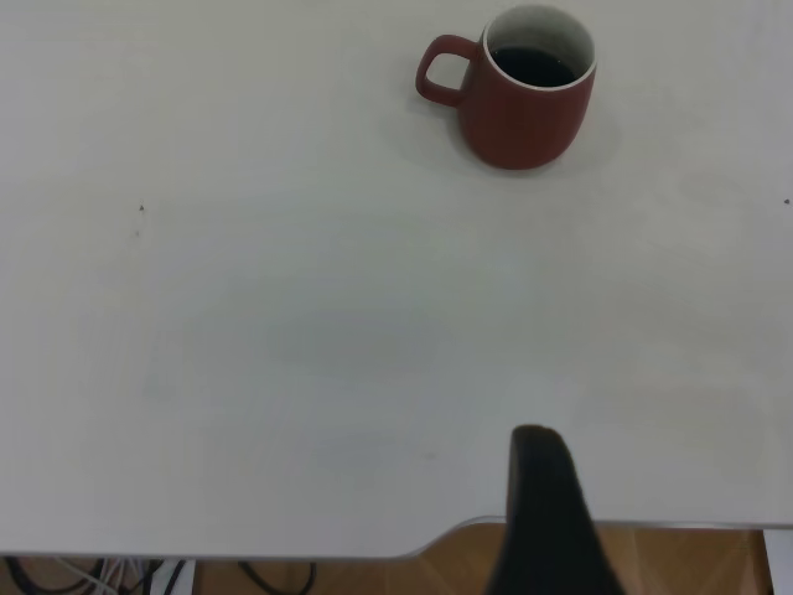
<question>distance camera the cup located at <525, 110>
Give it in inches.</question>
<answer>21 inches.</answer>
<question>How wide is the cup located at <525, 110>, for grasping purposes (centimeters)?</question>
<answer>11 centimeters.</answer>
